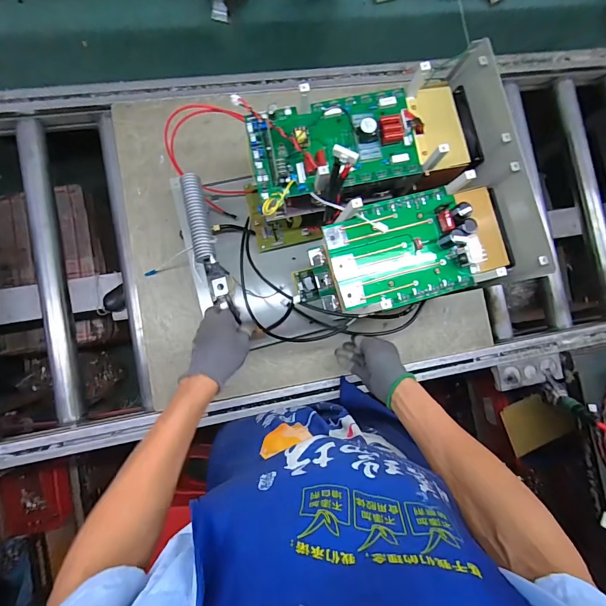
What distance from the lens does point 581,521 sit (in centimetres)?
103.2

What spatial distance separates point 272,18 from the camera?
2.455ft

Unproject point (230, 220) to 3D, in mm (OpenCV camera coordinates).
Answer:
(-136, -155, 694)

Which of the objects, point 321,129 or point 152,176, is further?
point 152,176

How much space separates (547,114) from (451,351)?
932mm

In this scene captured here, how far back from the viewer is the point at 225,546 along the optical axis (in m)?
0.271

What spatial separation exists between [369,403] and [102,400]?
99.7 centimetres

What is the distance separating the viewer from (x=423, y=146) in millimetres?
532

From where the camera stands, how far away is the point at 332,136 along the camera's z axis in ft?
1.696

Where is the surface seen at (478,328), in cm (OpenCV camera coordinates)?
(37.0, 5.4, 78.1)

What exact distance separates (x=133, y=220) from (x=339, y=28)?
1.968ft

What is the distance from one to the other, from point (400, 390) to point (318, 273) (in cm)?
22.6

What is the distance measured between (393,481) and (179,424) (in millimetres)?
257

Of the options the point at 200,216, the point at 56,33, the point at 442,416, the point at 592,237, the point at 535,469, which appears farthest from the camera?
the point at 535,469

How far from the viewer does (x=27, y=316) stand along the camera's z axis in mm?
903

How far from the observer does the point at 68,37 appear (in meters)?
0.705

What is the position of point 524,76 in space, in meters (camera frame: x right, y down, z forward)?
(0.494, -0.505, 0.827)

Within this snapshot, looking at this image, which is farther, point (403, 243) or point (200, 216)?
point (200, 216)

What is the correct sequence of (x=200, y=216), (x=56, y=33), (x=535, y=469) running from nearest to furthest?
(x=200, y=216), (x=56, y=33), (x=535, y=469)

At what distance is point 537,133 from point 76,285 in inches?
57.55

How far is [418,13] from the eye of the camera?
809 millimetres

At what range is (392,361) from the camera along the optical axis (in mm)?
577
